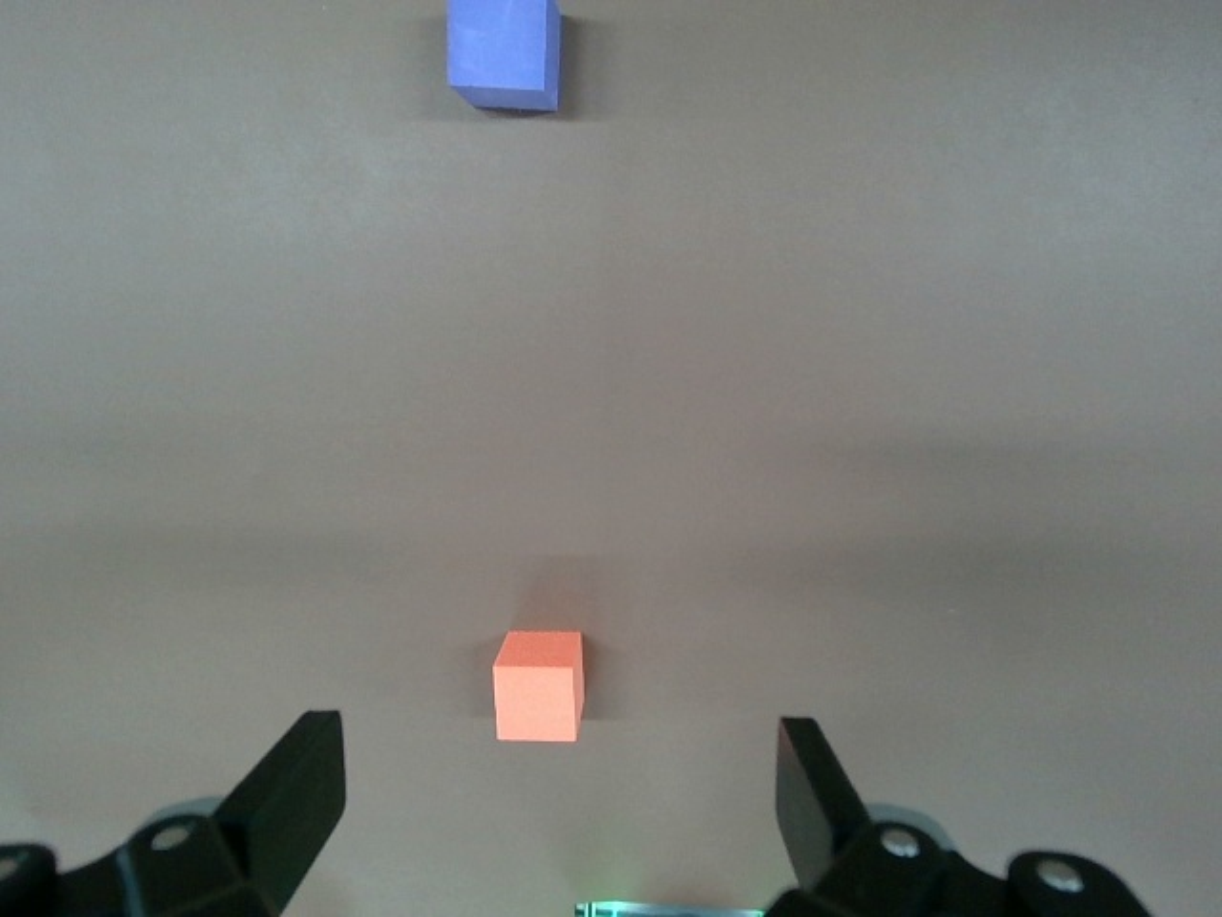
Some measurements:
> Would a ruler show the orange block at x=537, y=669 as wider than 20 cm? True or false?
False.
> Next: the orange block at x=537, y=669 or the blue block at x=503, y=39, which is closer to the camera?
The blue block.
